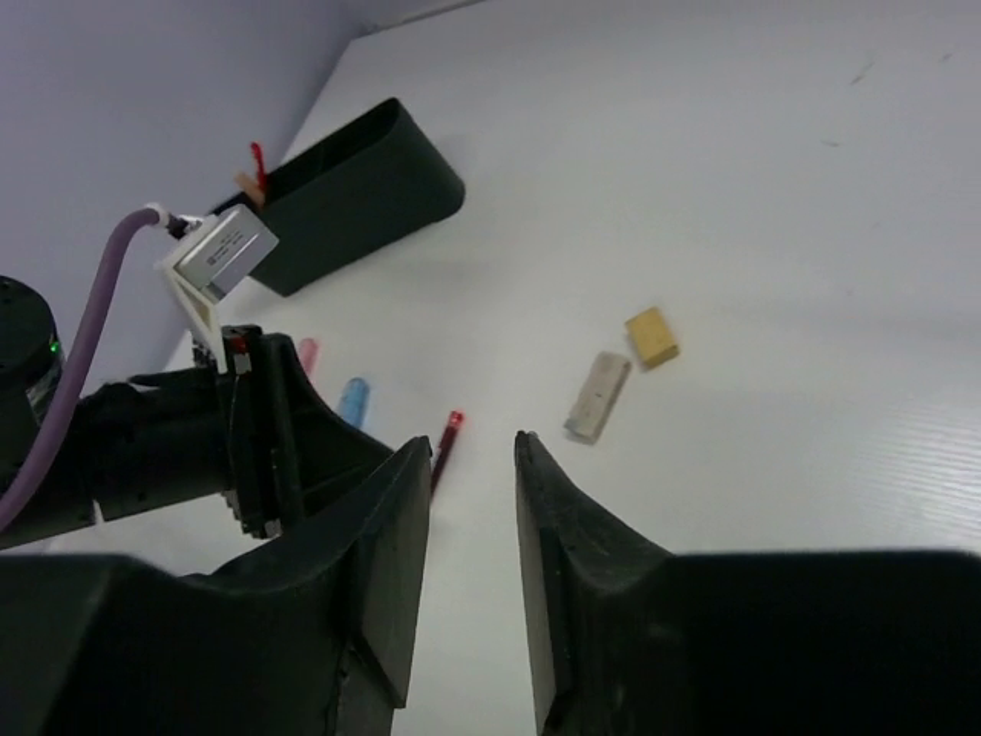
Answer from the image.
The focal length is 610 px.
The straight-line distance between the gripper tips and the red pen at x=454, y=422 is 0.28 m.
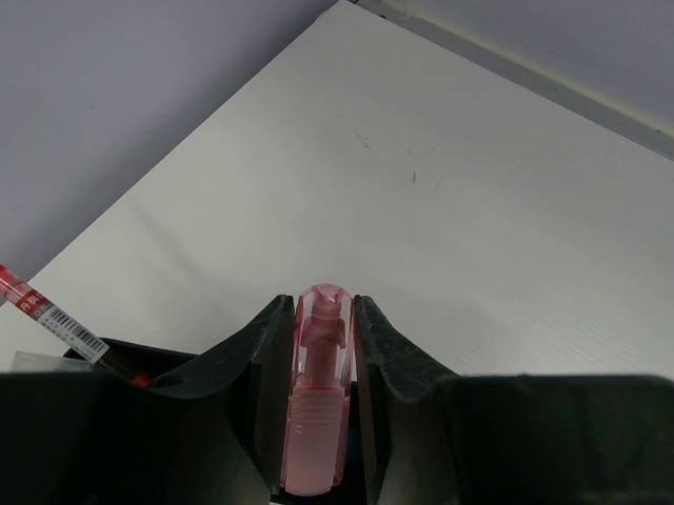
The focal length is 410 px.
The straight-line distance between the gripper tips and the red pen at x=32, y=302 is 0.13 m.
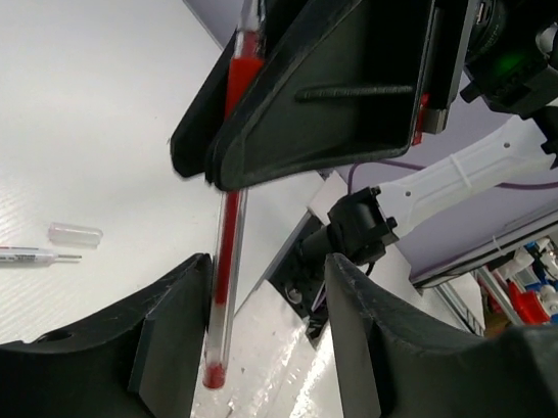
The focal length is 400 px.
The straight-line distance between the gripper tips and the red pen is 0.07 m.
